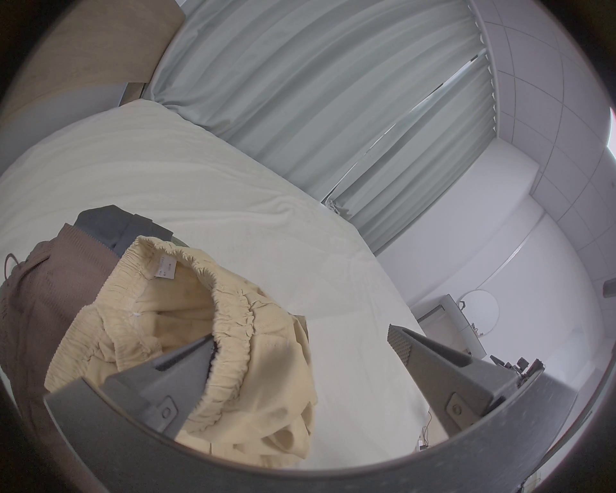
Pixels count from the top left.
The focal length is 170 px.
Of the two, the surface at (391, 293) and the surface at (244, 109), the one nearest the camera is the surface at (244, 109).
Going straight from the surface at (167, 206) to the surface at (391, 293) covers 118.9 centimeters.
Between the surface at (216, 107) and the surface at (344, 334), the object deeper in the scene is the surface at (216, 107).
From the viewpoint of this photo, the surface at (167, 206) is 26.5 centimeters away.
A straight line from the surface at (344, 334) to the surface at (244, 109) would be 111.2 centimeters long.
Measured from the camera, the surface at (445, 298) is 180.9 centimeters away.
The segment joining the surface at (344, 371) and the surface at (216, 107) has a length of 120.6 centimeters.
